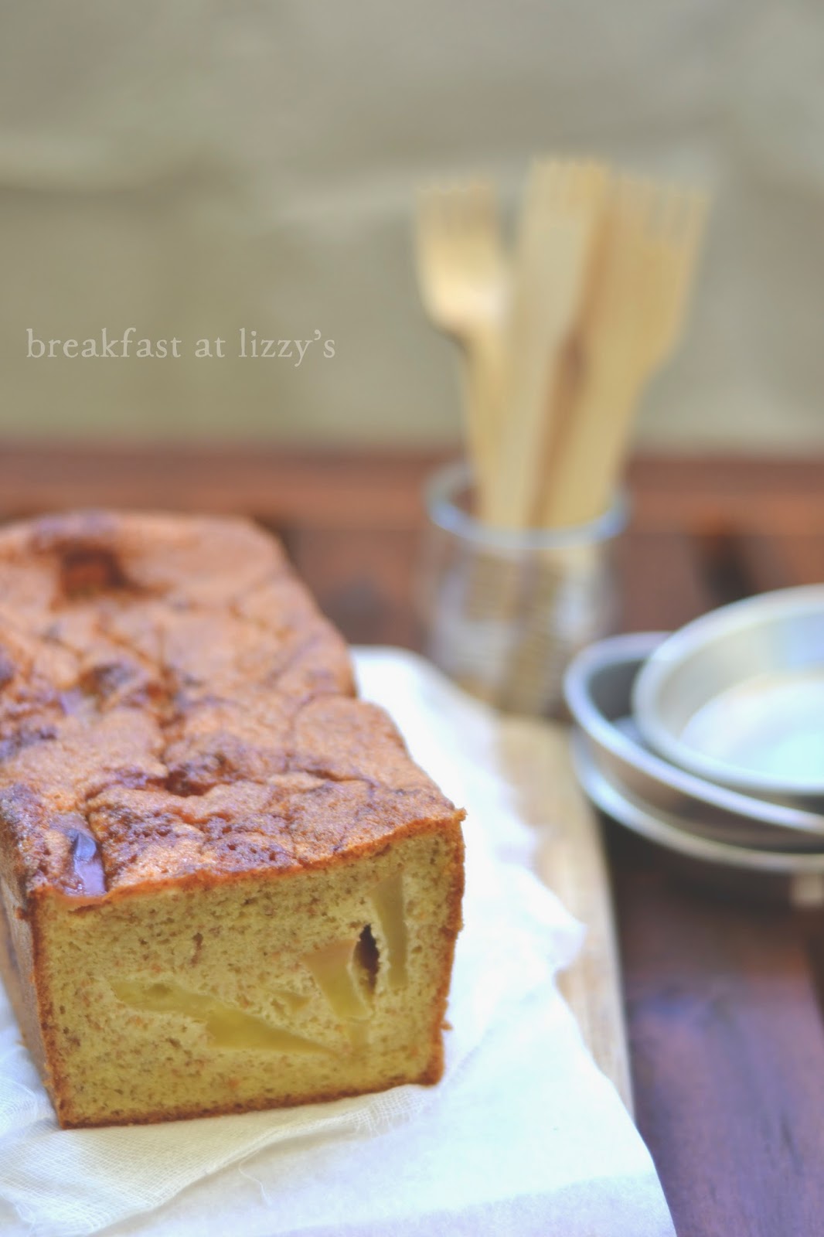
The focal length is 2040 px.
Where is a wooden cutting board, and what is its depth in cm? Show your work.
Pixel: (572, 884)
Edges: (531, 721), (631, 1111)
Apparent size = √((631 - 531)² + (1111 - 721)²) = 403 px
Physical size ≈ 11.2 cm
Distance from the camera = focal length × physical size / apparent size = 2040 × 11.2 / 403 = 56.7 cm
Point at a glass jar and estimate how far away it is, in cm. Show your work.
Pixel: (512, 598)
Edges: (438, 471), (560, 709)
Apparent size = √((560 - 438)² + (709 - 471)²) = 267 px
Physical size ≈ 8.4 cm
Distance from the camera = focal length × physical size / apparent size = 2040 × 8.4 / 267 = 64.2 cm
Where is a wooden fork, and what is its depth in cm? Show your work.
Pixel: (542, 319)
Edges: (505, 527), (570, 164)
Apparent size = √((570 - 505)² + (527 - 164)²) = 369 px
Physical size ≈ 11.2 cm
Distance from the camera = focal length × physical size / apparent size = 2040 × 11.2 / 369 = 61.9 cm
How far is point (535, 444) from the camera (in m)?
0.634
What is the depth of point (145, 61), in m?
0.813
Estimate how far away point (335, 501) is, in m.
0.724
